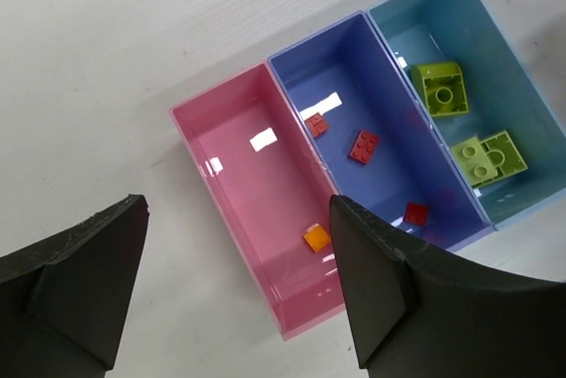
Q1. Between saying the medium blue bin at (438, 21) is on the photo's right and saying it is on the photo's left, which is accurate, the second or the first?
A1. the first

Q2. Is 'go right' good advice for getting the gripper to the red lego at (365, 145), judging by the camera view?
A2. yes

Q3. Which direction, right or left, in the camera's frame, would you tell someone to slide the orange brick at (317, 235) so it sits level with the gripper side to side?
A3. left

